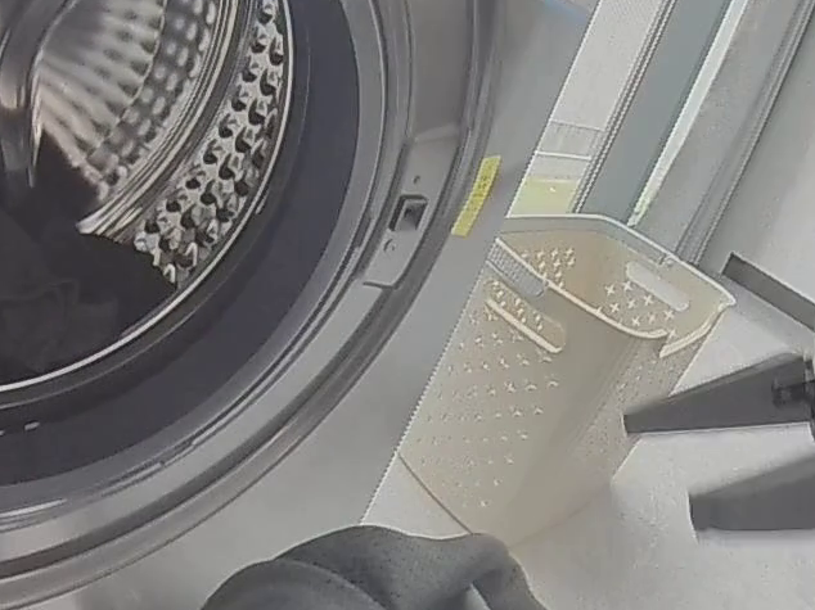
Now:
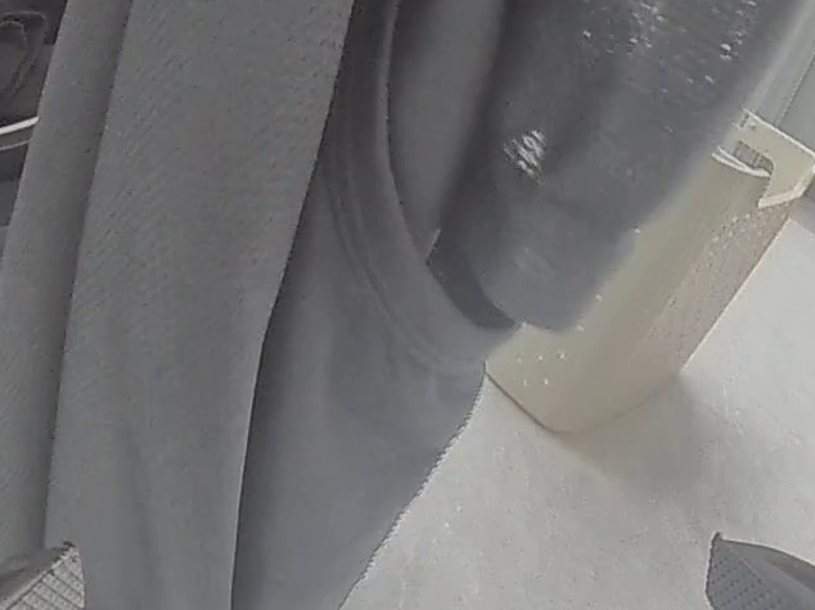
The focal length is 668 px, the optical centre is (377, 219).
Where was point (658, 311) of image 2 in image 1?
[577, 445]
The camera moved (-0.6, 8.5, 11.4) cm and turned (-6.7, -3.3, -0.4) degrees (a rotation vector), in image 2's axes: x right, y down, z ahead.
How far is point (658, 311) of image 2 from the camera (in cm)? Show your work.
Same point in image 1: (577, 445)
Lens distortion: too large to triangulate
Depth ≈ 62.4 cm
